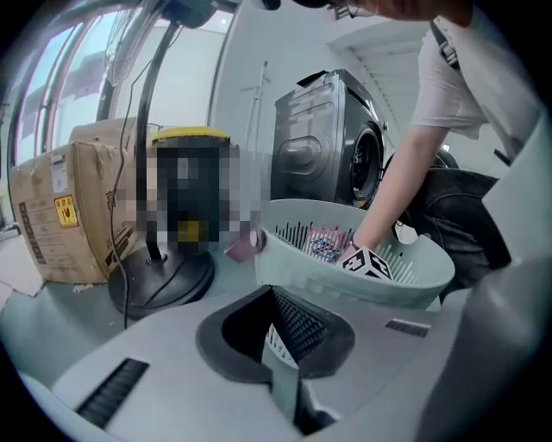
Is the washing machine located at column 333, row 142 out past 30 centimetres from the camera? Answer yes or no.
Yes
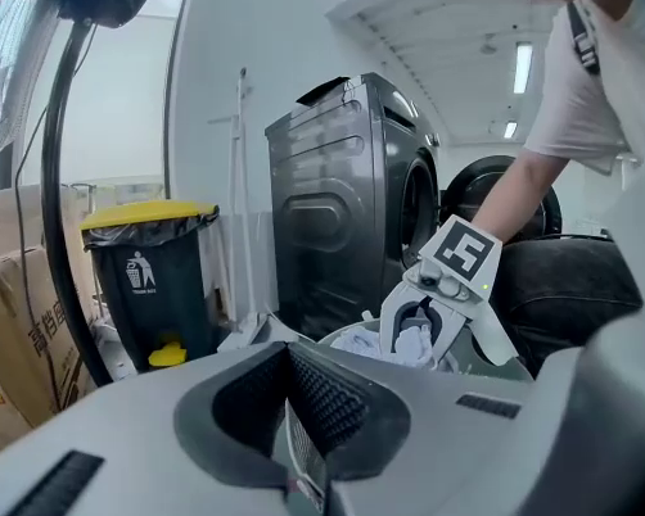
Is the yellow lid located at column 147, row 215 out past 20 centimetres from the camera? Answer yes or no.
Yes
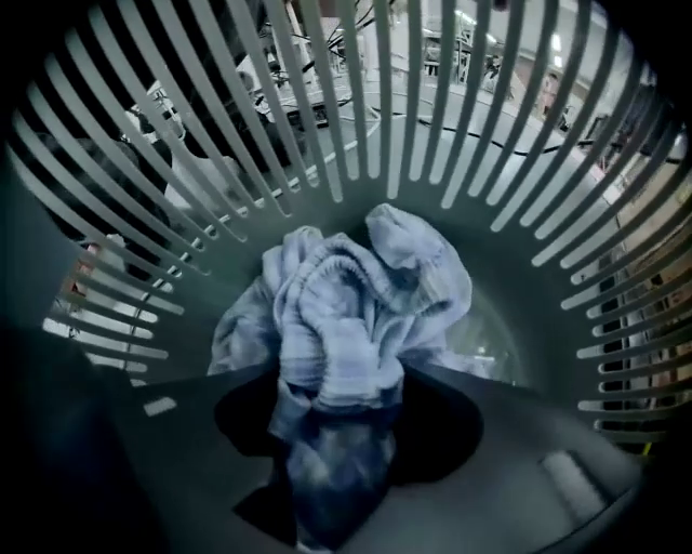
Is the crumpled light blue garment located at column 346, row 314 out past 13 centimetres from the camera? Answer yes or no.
No
